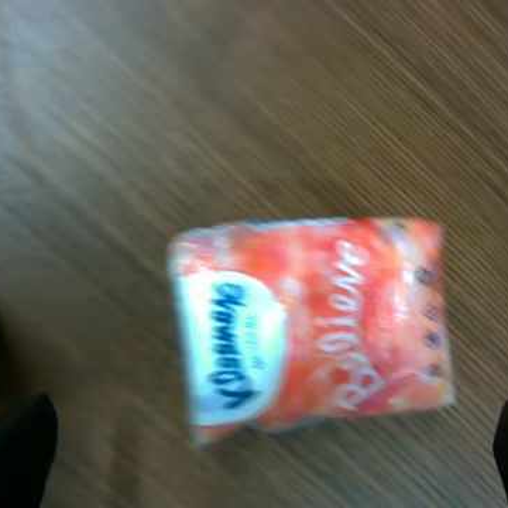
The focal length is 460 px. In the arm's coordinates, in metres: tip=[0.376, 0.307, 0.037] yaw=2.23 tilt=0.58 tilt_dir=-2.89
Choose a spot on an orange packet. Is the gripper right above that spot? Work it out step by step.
Orange packet: at (308, 323)
Where the gripper would land: (258, 404)
Gap right in the picture ≈ 0.013 m
Gap up in the picture ≈ 0.019 m
Picture right, in the arm's axes = (cos(yaw), sin(yaw)) = (cos(2.23), sin(2.23)) = (-0.612, 0.790)
Picture up, in the arm's axes = (-sin(yaw), cos(yaw)) = (-0.790, -0.612)
Move = gap right · picture right + gap up · picture up = 0.013 · (-0.612, 0.790) + 0.019 · (-0.790, -0.612) = (-0.023, -0.001) m
Goal = tip + move = (0.376, 0.307) + (-0.023, -0.001) = (0.353, 0.306) m
Length of the move = √((-0.023)² + (-0.001)²) = 0.023 m
Lined up (within 0.02 m)? 0.023 ≥ 0.02, so no
